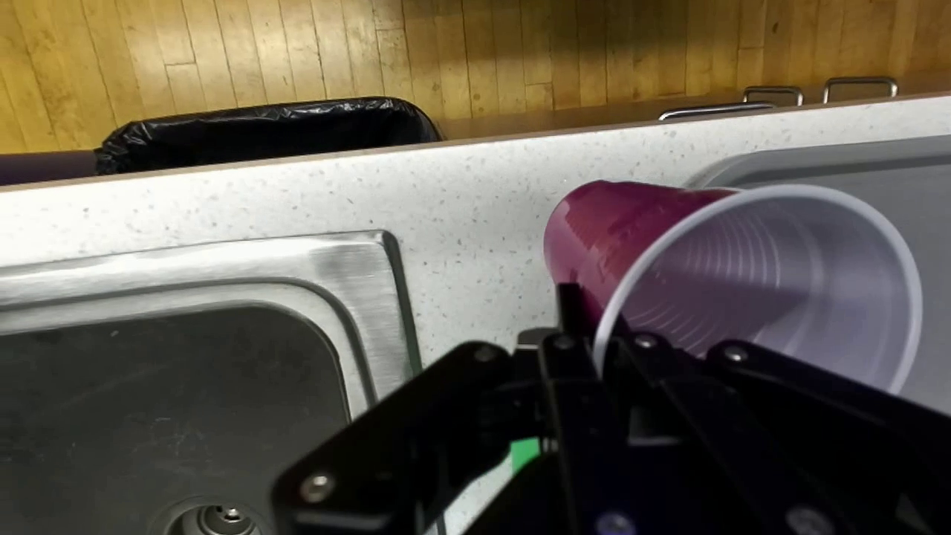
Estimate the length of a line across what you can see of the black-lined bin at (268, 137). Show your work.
True size ≈ 37.4 cm
Edges: (95, 149), (426, 115)
Size in pixels = √((426 - 95)² + (149 - 115)²) = 333 px
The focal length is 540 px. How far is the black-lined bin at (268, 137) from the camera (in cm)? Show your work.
Distance = focal length × true size / size in pixels = 540 × 37.4 / 333 = 60.6 cm
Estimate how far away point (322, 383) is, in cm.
47.7
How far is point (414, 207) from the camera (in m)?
0.313
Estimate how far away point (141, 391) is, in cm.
46.4
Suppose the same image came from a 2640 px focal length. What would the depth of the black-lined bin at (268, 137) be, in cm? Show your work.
Distance = focal length × true size / size in pixels = 2640 × 37.4 / 333 = 296.5 cm
